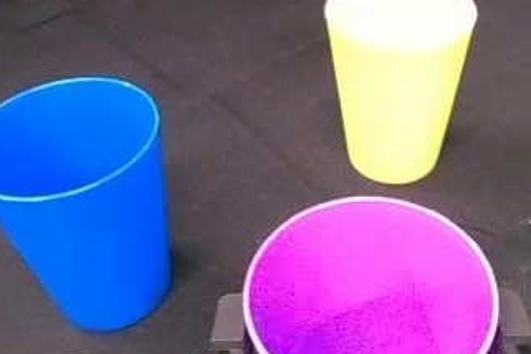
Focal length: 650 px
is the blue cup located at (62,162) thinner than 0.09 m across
Yes.
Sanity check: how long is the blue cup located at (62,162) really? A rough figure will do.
Roughly 0.09 m.
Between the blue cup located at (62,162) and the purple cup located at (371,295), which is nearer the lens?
The purple cup.
